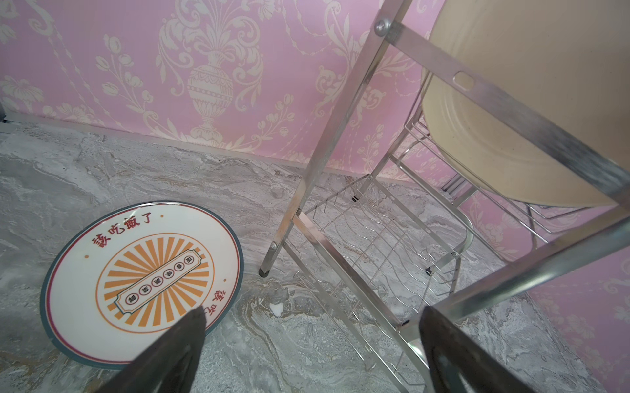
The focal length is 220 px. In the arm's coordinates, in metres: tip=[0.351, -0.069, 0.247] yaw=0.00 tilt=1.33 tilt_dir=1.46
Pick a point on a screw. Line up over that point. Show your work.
Screw: at (381, 28)
Where the gripper would land: below the image
Offset right in the image ≈ 0.010 m
Offset up in the image ≈ 0.137 m
Image right, in the arm's axes = (cos(yaw), sin(yaw)) = (cos(0.00), sin(0.00)) = (1.000, 0.000)
Image up, in the arm's axes = (-sin(yaw), cos(yaw)) = (0.000, 1.000)
Move = offset right × image right + offset up × image up = 0.010 × (1.000, 0.000) + 0.137 × (0.000, 1.000) = (0.010, 0.137) m
Goal = tip + move = (0.351, -0.069) + (0.010, 0.137) = (0.361, 0.068) m
Length of the move = √(0.010² + 0.137²) = 0.137 m
Lined up to begin with (within 0.02 m)? 0.137 ≥ 0.02, so no
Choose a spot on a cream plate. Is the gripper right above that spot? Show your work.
Cream plate: at (154, 262)
Where the gripper would land: below the image
Offset right in the image ≈ -0.129 m
Offset up in the image ≈ 0.123 m
Image right, in the arm's axes = (cos(yaw), sin(yaw)) = (cos(0.00), sin(0.00)) = (1.000, 0.000)
Image up, in the arm's axes = (-sin(yaw), cos(yaw)) = (0.000, 1.000)
Move = offset right × image right + offset up × image up = -0.129 × (1.000, 0.000) + 0.123 × (0.000, 1.000) = (-0.129, 0.123) m
Goal = tip + move = (0.351, -0.069) + (-0.129, 0.123) = (0.222, 0.054) m
Length of the move = √((-0.129)² + 0.123²) = 0.178 m
Lined up (within 0.02 m)? 0.178 ≥ 0.02, so no
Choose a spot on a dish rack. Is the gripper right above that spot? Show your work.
Dish rack: at (379, 262)
Where the gripper would land: below the image
Offset right in the image ≈ 0.255 m
Offset up in the image ≈ 0.217 m
Image right, in the arm's axes = (cos(yaw), sin(yaw)) = (cos(0.00), sin(0.00)) = (1.000, 0.000)
Image up, in the arm's axes = (-sin(yaw), cos(yaw)) = (0.000, 1.000)
Move = offset right × image right + offset up × image up = 0.255 × (1.000, 0.000) + 0.217 × (0.000, 1.000) = (0.255, 0.217) m
Goal = tip + move = (0.351, -0.069) + (0.255, 0.217) = (0.606, 0.148) m
Length of the move = √(0.255² + 0.217²) = 0.335 m
Lined up (within 0.02 m)? 0.335 ≥ 0.02, so no
